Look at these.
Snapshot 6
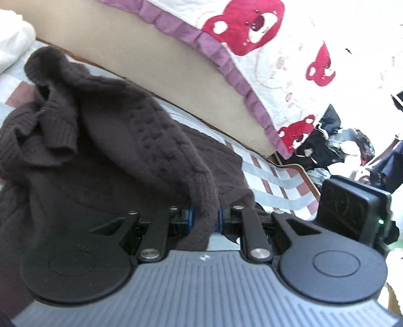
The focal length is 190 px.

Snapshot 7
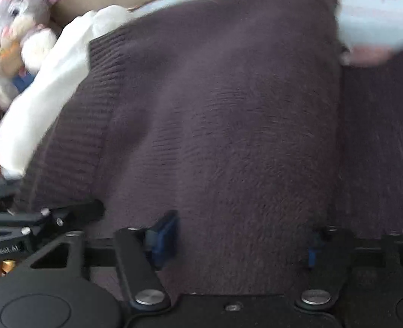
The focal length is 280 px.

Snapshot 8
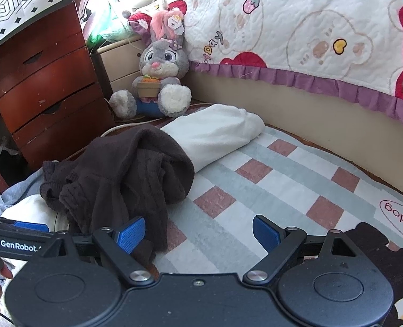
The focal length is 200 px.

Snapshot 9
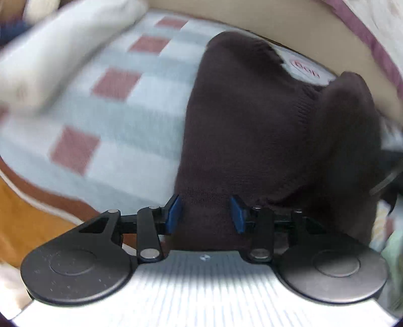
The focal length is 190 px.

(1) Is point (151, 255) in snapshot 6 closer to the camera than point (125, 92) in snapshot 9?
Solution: Yes.
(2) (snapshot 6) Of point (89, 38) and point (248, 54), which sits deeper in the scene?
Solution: Point (248, 54).
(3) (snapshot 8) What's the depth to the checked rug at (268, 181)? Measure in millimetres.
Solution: About 467 millimetres.
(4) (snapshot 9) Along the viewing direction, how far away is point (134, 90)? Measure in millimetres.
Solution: About 244 millimetres.
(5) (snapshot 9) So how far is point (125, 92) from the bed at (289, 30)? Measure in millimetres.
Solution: About 439 millimetres.
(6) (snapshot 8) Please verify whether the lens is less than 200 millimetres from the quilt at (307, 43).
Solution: No.
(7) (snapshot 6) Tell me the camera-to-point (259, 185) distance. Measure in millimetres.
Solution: About 686 millimetres.
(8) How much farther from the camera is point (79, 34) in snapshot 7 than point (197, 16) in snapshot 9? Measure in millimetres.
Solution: 84 millimetres.
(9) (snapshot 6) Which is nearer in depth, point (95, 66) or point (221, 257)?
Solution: Point (221, 257).
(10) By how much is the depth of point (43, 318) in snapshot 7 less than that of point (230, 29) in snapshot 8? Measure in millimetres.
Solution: 508 millimetres.
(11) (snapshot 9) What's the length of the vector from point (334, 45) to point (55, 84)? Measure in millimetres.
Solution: About 636 millimetres.
